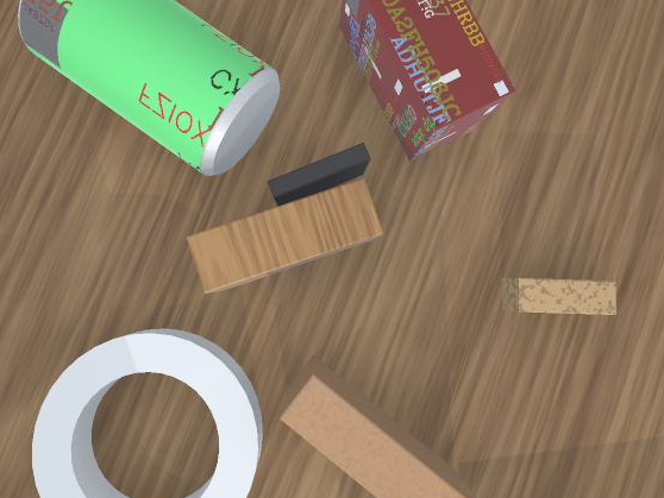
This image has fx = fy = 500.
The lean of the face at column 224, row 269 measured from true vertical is 90 deg.
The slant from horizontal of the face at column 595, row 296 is 0 deg.
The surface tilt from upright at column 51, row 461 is 90 deg.
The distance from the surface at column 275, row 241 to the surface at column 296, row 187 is 3.1 cm.
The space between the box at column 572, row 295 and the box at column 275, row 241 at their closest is 7.8 cm.
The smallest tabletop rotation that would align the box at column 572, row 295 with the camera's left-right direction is 2 deg.
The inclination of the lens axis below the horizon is 86 deg.
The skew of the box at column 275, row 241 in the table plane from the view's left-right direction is 19 deg.
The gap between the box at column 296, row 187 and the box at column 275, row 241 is 0.6 cm.
